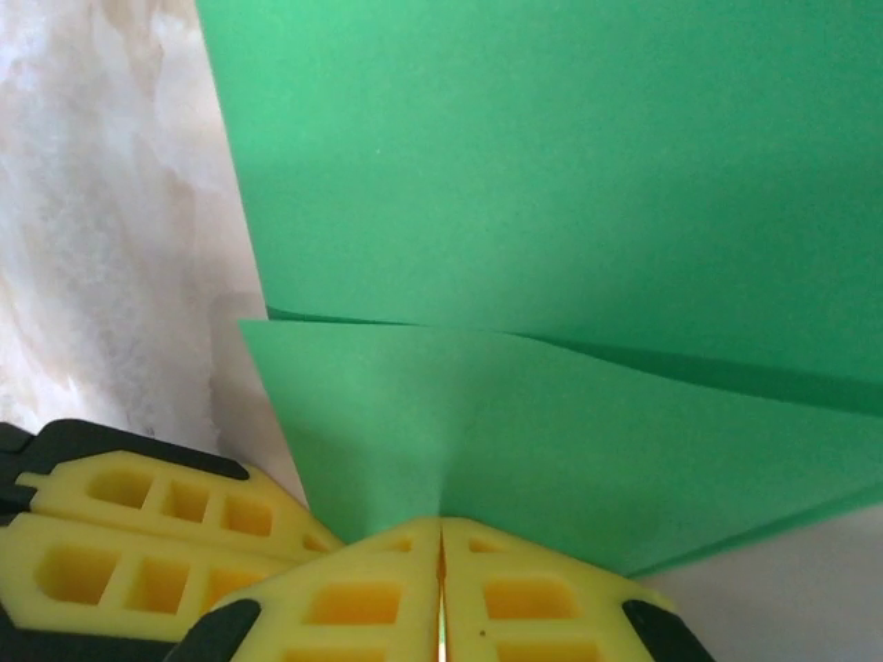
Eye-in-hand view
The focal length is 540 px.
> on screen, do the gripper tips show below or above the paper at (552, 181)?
below
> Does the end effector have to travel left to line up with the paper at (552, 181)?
no
